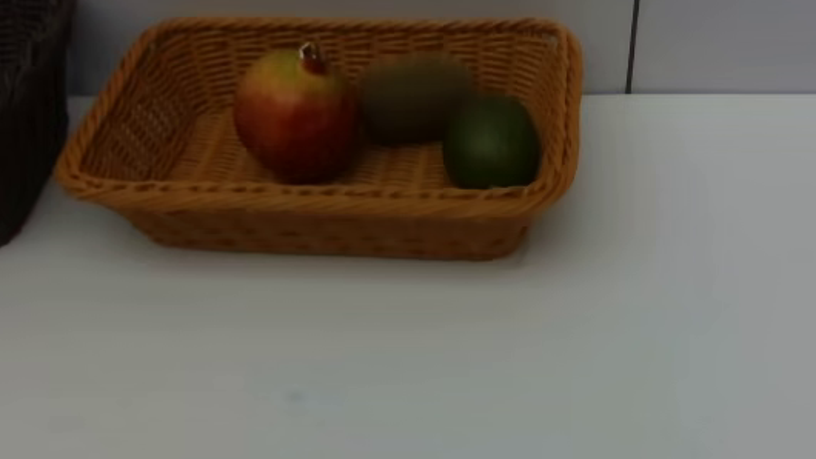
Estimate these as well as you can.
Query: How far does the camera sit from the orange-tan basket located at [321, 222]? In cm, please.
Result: 53.2cm
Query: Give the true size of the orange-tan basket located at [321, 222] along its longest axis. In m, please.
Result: 0.297m
